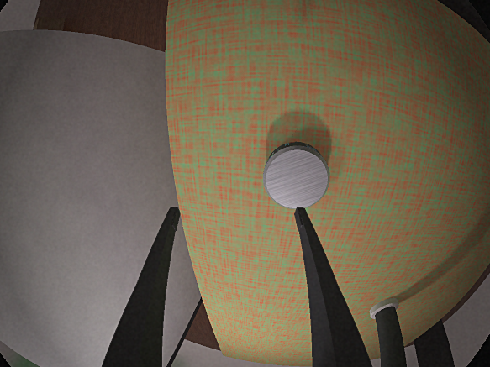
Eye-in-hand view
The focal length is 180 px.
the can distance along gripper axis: 8.2 centimeters
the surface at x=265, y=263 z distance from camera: 32.7 centimeters
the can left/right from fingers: 7.0 centimeters to the right
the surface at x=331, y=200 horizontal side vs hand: right
